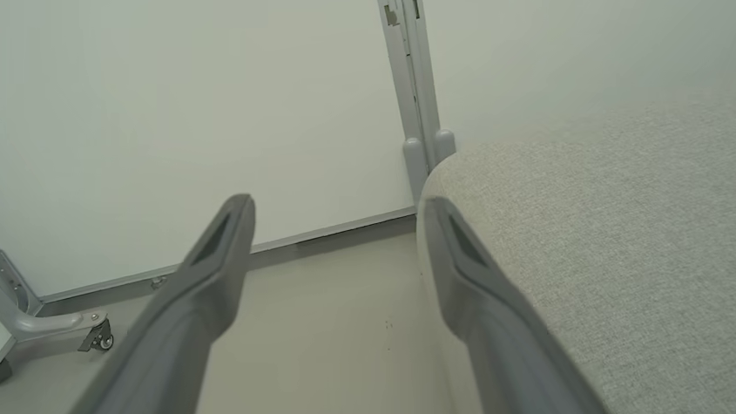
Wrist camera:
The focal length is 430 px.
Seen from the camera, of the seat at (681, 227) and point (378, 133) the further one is point (378, 133).
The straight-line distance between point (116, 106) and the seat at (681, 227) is 86.3 cm.
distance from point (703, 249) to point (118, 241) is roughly 99.3 cm
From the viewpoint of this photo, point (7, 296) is 82.0 cm away.
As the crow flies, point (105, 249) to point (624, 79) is 115.2 cm.
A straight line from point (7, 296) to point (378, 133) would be 84.5 cm long.
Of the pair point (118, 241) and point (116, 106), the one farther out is point (118, 241).
